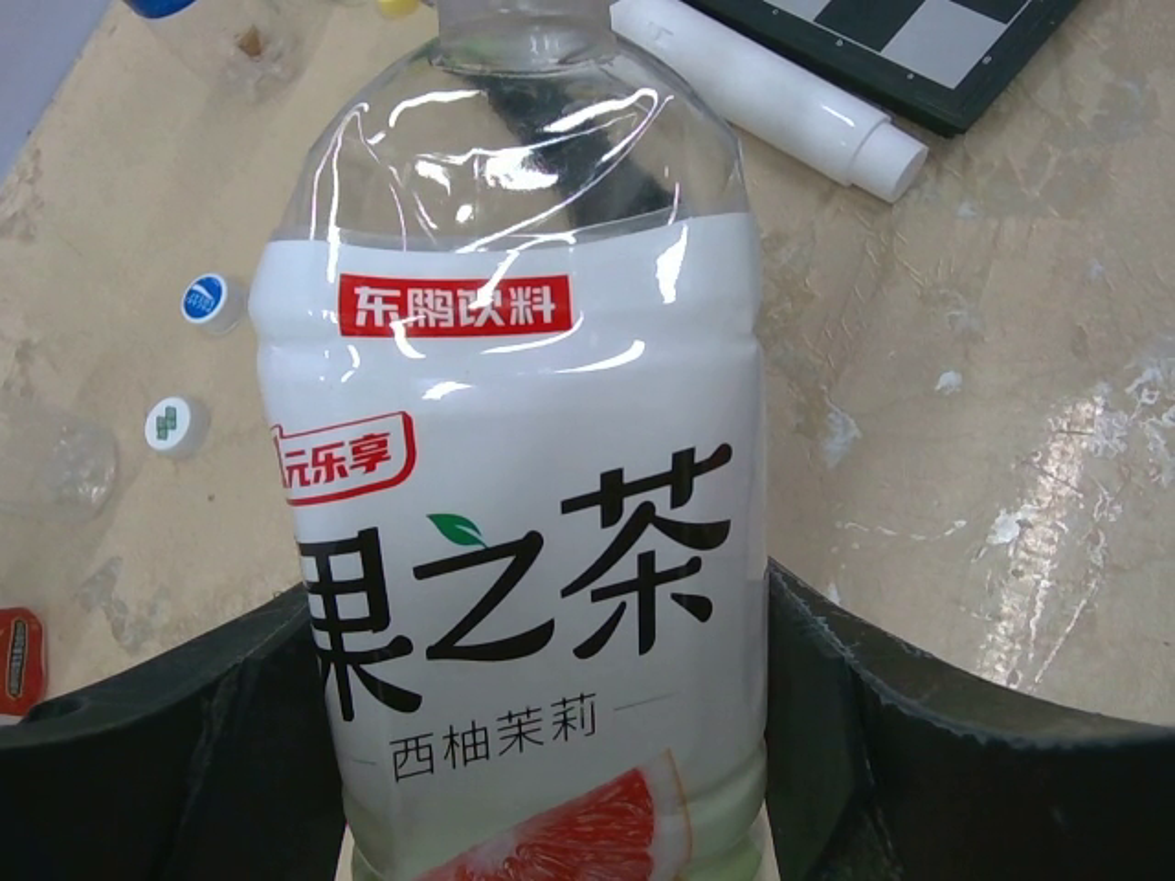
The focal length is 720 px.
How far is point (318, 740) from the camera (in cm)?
10.6
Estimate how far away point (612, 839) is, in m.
0.10
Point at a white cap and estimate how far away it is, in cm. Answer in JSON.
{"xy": [177, 423], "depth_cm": 36.4}
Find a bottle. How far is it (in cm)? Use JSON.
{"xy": [503, 303], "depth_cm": 8.3}
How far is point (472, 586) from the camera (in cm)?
8.9
